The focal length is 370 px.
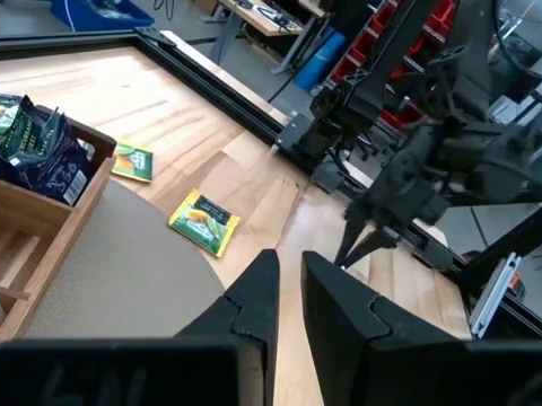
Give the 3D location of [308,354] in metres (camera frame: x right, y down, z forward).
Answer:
(0.036, 0.147, 0.353)

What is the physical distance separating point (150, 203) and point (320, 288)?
1.080 ft

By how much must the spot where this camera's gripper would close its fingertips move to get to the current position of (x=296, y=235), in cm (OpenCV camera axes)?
(2.8, 2.3, 38.1)

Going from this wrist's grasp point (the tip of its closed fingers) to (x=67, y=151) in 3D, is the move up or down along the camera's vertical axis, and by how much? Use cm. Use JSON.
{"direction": "up", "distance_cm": 6.0}

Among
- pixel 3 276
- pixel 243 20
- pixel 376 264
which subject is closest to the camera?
pixel 3 276

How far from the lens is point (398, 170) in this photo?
41.4cm

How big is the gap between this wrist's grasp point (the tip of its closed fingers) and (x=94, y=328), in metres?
0.210

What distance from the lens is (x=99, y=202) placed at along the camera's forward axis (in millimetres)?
341

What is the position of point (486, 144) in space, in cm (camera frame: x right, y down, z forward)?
(20.8, -5.6, 36.0)

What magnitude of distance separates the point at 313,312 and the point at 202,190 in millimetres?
373

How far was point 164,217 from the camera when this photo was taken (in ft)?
1.233

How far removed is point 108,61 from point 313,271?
57.4 cm

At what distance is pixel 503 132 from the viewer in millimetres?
363

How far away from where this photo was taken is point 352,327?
63 mm

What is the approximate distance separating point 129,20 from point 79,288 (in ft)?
8.814

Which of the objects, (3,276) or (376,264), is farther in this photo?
(376,264)

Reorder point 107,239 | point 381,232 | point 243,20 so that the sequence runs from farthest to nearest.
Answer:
point 243,20 → point 381,232 → point 107,239

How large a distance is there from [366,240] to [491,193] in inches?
5.33

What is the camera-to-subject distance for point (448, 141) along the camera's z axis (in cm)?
39.1

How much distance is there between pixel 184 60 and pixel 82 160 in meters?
0.438

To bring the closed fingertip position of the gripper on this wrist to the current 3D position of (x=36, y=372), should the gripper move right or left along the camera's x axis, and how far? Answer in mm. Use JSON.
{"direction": "left", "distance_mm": 29}

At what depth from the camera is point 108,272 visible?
29.4cm

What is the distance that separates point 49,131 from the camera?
10.07 inches

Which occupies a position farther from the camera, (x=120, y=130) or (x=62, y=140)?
(x=120, y=130)

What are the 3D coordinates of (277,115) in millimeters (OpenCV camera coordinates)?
(12, -179, 750)

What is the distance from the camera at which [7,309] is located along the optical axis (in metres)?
0.197
